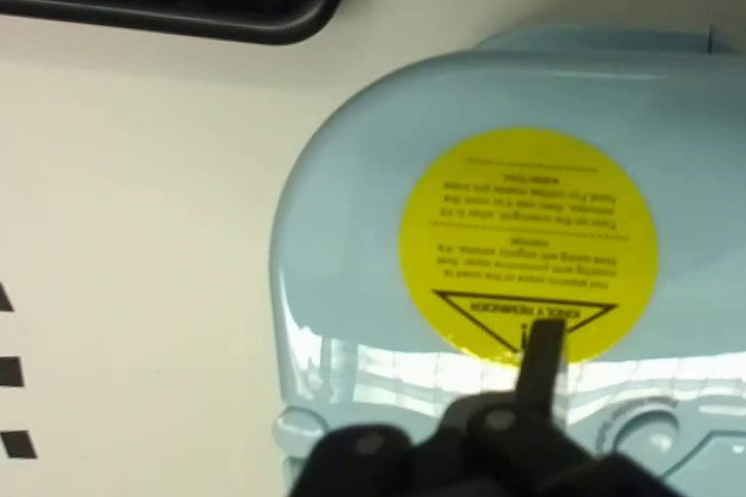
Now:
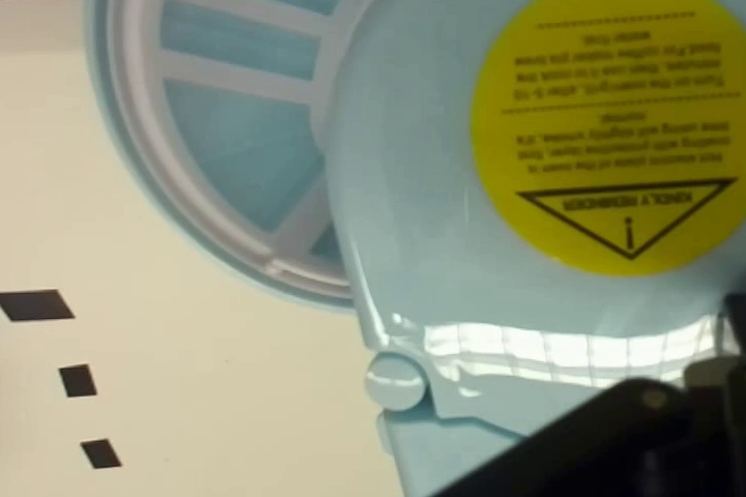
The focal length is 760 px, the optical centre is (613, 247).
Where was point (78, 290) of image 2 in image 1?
[23, 283]
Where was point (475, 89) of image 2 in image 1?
[407, 201]
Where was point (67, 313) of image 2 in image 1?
[7, 306]
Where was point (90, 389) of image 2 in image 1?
[18, 381]
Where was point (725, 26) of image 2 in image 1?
[621, 183]
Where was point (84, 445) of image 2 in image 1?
[2, 434]
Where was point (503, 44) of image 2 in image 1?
[435, 168]
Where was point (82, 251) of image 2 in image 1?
[34, 247]
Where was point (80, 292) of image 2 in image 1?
[25, 285]
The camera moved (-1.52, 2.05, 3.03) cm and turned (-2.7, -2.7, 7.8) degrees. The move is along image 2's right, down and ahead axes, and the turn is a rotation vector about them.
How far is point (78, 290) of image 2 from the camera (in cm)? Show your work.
In image 1: (23, 283)
Lens distortion: small
Without the rotation = (23, 283) rotated by (2.7, 2.7, -7.8) degrees = (88, 321)
Shift in y = 321 - 290 = 31 px
Pixels from centre = 321 - 247 = 74 px
Depth = (focal length * move down - pixels from centre * move ahead) / shift = (760 * 2.05 - 74 * 3.03) / 31 = (1558 - 224.22) / 31 = 1333.78 / 31 = 43.0 cm
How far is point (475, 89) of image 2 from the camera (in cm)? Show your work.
In image 1: (407, 201)
Lens distortion: small
Without the rotation = (407, 201) rotated by (2.7, 2.7, -7.8) degrees = (438, 192)
Shift in y = 192 - 89 = 103 px
Pixels from centre = 192 - 247 = -55 px
Depth = (focal length * move down - pixels from centre * move ahead) / shift = (760 * 2.05 - (-55) * 3.03) / 103 = (1558 - (-166.65)) / 103 = 1724.65 / 103 = 16.7 cm
